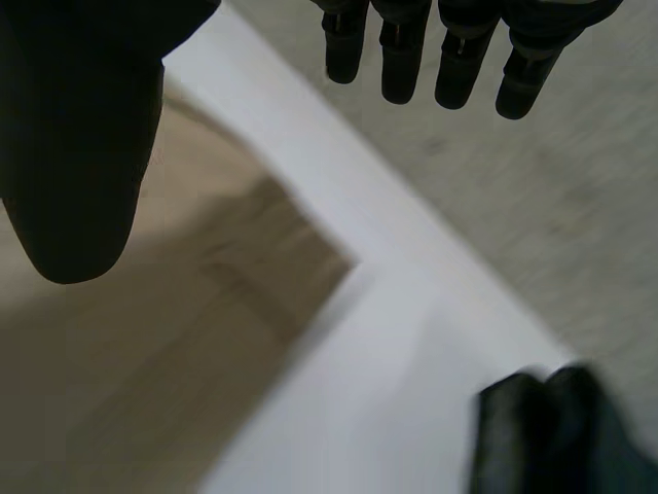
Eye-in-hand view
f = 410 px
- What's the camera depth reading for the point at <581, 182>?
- 0.525 m.
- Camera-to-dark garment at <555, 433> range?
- 0.263 m.
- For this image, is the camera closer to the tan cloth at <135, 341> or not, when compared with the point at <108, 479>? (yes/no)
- No.
